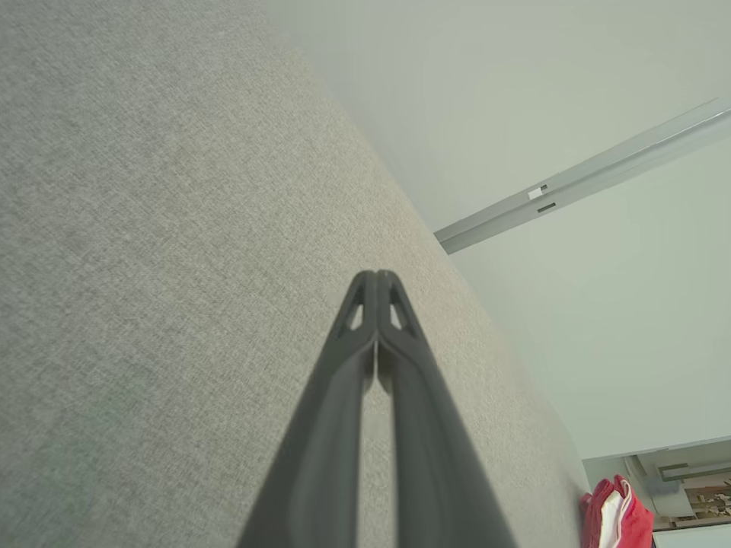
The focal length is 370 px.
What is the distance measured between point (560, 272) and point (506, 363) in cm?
43.8

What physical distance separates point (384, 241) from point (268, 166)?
128 mm

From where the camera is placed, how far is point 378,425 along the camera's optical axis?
232 mm

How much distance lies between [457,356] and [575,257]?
0.583m

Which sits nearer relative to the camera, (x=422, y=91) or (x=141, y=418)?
(x=141, y=418)

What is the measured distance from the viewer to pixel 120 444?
129mm

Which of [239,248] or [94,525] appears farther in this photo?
[239,248]

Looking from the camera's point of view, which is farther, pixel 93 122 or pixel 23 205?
pixel 93 122

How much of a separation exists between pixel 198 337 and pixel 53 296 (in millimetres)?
55

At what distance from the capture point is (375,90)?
647mm

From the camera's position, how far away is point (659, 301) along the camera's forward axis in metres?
0.827

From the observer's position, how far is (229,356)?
171 millimetres

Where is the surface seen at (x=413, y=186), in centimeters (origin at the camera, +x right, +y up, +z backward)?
(10.1, 18.0, -75.0)

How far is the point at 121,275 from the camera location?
0.146 metres

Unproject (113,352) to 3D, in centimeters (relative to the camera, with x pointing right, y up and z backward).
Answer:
(-9.3, -2.9, -13.6)

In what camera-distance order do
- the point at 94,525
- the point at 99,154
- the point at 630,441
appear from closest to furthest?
the point at 94,525
the point at 99,154
the point at 630,441

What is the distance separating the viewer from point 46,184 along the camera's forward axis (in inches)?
5.30

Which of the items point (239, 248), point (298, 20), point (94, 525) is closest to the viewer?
point (94, 525)

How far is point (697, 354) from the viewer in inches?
35.34

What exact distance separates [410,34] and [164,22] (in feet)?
1.580

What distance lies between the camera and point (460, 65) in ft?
1.975

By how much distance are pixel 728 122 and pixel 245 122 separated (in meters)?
0.789

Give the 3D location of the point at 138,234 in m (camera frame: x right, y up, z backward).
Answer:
(-0.097, 0.017, -0.156)
